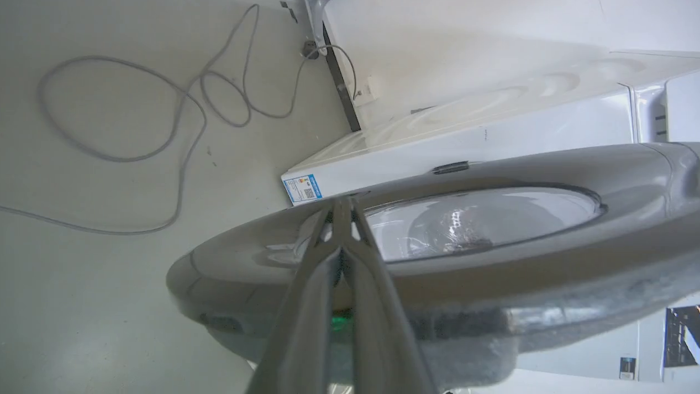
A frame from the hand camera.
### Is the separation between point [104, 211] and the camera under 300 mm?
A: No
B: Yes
A

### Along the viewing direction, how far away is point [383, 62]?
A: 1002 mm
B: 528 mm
A

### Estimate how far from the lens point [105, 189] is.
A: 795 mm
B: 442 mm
B

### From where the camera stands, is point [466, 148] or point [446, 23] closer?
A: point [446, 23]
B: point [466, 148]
B

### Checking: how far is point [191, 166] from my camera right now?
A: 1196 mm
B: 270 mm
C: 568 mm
C

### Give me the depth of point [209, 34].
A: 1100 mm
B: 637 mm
B

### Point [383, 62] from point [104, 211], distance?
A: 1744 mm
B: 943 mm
B

